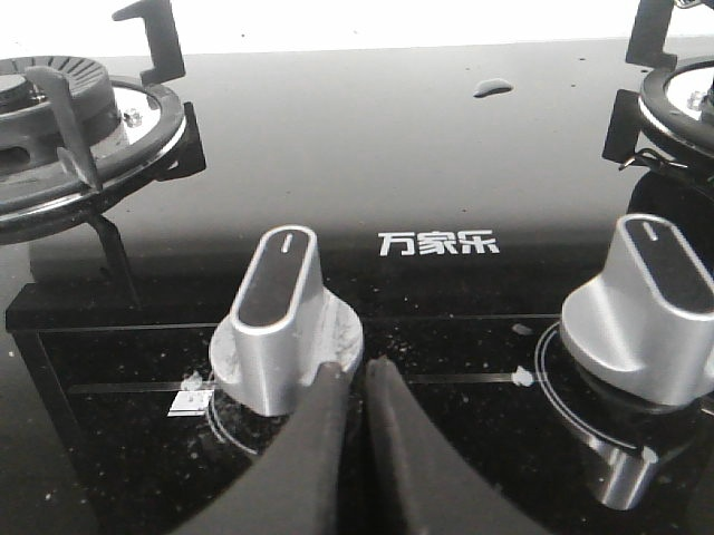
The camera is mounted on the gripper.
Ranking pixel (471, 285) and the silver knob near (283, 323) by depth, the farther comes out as pixel (471, 285).
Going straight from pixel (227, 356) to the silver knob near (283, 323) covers 30 mm.
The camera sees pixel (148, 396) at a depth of 172 mm.
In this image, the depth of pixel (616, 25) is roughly 517 mm.
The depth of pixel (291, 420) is 85 mm.
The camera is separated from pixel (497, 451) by 150 mm.
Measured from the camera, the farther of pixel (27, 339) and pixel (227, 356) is pixel (27, 339).
